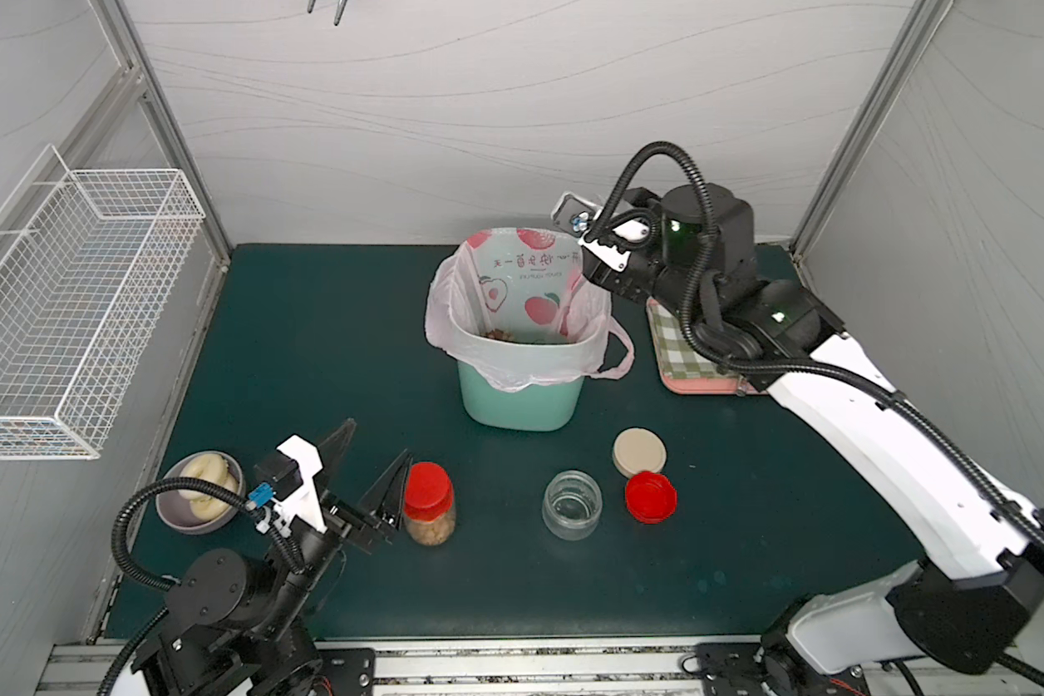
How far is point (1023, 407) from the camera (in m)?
0.764
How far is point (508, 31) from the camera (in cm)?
92.9
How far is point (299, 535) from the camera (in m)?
0.574
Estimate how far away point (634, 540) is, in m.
0.870
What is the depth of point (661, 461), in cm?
92.4
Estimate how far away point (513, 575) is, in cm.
83.3
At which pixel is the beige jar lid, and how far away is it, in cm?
(637, 449), 94.2 cm
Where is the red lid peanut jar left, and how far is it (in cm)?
(427, 503), 77.0 cm
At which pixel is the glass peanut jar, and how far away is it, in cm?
(573, 501), 90.4 cm
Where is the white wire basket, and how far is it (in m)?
(48, 334), 0.702 m
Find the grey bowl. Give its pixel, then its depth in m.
(177, 511), 0.854 m
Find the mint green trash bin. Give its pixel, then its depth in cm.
(552, 405), 93.3 cm
